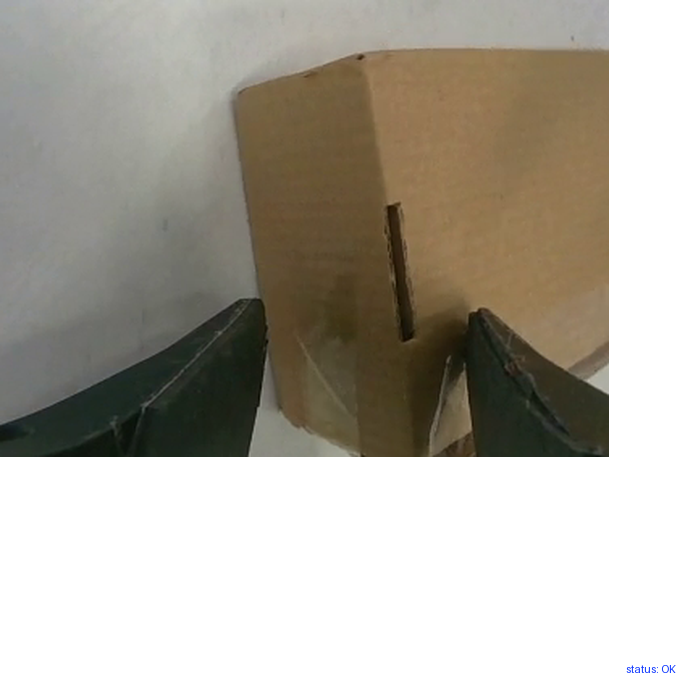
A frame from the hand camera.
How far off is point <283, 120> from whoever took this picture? It's roughly 15.3 centimeters from the lens.
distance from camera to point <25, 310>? Approximately 14.0 centimeters.
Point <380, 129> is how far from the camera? It's about 13.0 centimeters away.
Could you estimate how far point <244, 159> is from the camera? The depth is 16.9 centimeters.
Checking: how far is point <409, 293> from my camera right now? The depth is 13.5 centimeters.
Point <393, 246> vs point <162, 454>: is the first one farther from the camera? Yes
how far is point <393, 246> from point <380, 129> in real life roughly 2.4 centimeters
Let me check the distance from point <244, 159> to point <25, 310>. approx 6.2 centimeters
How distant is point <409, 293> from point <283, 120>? That's roughly 5.1 centimeters.
